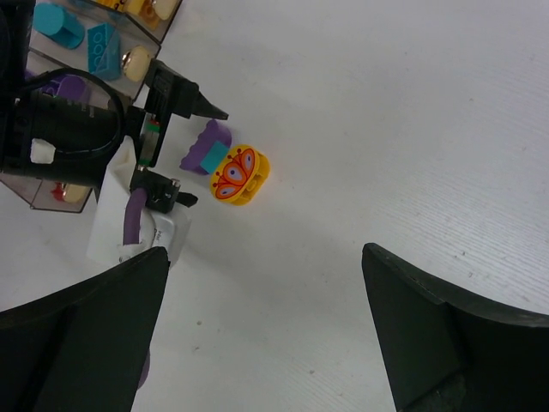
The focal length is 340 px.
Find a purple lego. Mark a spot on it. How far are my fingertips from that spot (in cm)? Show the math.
Where the fingertips would meet: at (264, 252), depth ≈ 14.9 cm
Purple lego: at (216, 132), depth ≈ 34.9 cm
Forward = object depth − fingertip depth = 34.9 − 14.9 = 20.0 cm
Right of the fingertips ≈ -5.6 cm
Down from the fingertips ≈ -9.7 cm
Total distance = √(forward² + right² + down²) = √(20.0² + (-5.6)² + (-9.7)²) = 22.9 cm
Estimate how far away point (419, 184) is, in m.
0.31
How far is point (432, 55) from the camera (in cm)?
31.9
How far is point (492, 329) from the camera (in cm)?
6.0
